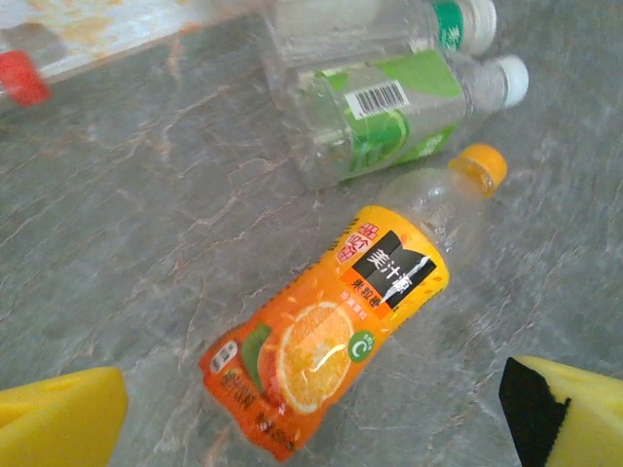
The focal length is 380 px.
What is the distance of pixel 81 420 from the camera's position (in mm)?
79

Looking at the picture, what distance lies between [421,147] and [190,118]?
6.27 inches

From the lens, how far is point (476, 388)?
0.23 m

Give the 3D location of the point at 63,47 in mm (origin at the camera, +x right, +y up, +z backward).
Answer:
(-167, 129, -260)

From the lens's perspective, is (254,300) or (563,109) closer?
(254,300)

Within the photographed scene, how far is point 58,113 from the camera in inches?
10.32

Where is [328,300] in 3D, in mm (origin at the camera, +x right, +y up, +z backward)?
(10, -31, -178)

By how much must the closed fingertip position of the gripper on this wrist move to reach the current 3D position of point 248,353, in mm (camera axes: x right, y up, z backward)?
(-27, -18, -76)

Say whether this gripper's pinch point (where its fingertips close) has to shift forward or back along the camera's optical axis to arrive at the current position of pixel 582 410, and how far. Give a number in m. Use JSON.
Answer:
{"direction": "back", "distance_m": 0.028}

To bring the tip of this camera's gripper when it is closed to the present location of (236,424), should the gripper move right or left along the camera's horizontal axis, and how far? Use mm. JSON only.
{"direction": "left", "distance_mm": 40}

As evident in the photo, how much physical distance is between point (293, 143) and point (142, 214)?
10.7cm

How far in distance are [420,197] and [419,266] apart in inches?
1.48

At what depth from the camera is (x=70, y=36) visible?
0.26 meters

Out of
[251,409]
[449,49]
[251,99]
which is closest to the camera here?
[251,409]

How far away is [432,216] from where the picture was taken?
19.5 cm

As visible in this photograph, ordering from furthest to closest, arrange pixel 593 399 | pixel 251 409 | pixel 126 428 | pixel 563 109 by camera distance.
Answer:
pixel 563 109, pixel 126 428, pixel 251 409, pixel 593 399

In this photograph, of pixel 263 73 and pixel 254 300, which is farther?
pixel 263 73

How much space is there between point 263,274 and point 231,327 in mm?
37

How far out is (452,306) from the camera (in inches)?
9.53

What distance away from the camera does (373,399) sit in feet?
0.72

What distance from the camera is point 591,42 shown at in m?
0.32

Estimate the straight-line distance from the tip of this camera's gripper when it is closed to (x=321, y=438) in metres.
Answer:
0.14

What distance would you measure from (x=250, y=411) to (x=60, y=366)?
4.99 inches

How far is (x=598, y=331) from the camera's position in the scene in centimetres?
24.5

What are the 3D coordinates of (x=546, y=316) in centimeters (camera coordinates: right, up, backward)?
(15.5, -5.3, -24.5)

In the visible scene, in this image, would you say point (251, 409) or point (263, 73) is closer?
point (251, 409)

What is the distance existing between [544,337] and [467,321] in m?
0.05
